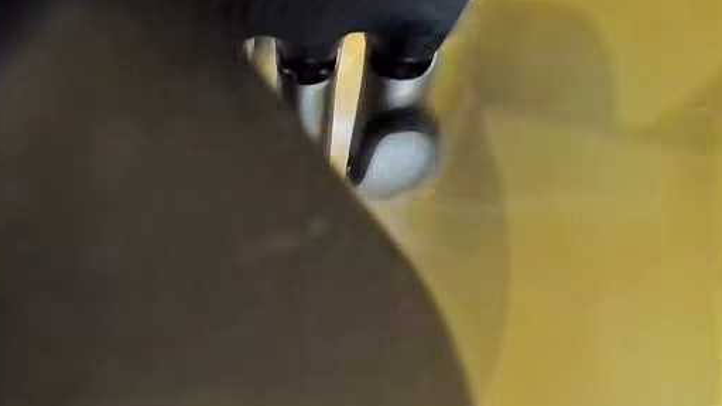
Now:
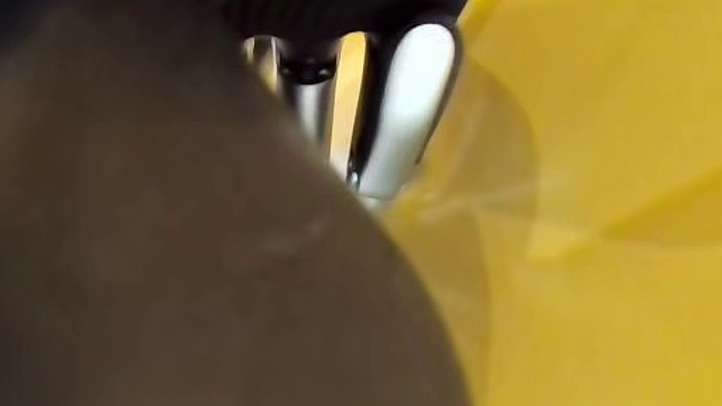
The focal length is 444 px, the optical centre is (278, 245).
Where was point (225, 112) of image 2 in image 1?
on the gripper
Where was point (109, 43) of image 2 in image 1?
on the gripper
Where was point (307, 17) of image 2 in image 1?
on the gripper
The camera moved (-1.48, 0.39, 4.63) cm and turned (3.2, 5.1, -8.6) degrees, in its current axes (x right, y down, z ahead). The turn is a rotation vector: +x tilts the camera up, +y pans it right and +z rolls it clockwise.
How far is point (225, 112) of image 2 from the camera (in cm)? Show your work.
Match in image 1: it moves with the camera, so can't triangulate
Depth by eye ~ 6.0 cm
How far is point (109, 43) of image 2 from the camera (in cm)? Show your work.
Match in image 1: it moves with the camera, so can't triangulate
Depth by eye ~ 5.3 cm
